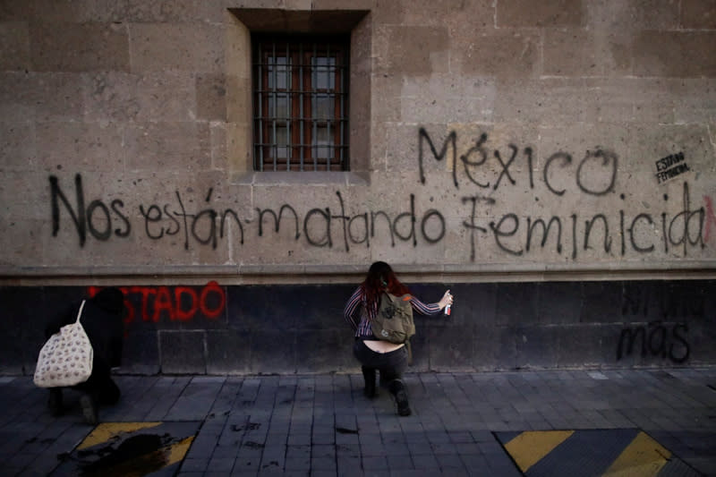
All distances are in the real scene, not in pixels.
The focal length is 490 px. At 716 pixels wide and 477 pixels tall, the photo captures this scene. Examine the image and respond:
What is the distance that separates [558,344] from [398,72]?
11.6ft

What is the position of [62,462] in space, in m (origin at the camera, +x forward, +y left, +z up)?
(3.73, 2.24, -1.70)

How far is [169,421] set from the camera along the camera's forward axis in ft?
14.4

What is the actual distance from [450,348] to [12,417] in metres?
4.34

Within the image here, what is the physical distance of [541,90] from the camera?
542 cm

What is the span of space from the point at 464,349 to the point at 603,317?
5.41 ft

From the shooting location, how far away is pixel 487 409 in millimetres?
4668

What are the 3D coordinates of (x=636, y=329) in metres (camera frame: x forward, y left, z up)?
(5.64, -3.20, -1.05)

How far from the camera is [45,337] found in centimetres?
533

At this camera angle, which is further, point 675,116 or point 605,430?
point 675,116

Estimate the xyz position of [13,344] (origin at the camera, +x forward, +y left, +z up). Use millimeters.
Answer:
(5363, 3751, -1151)

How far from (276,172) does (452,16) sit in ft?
8.45

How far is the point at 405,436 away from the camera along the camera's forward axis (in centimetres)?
412

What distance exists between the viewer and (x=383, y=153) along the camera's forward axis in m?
5.41

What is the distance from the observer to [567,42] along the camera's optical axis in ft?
17.6

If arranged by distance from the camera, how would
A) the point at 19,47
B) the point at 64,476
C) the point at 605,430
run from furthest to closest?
the point at 19,47, the point at 605,430, the point at 64,476

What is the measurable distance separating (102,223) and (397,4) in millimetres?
3960

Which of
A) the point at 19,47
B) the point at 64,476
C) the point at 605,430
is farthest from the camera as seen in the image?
the point at 19,47

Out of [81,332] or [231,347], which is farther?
[231,347]

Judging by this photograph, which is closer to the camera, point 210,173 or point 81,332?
point 81,332

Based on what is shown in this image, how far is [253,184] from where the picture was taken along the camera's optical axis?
5363 millimetres

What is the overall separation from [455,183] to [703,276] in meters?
3.07

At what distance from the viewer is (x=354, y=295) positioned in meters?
4.80
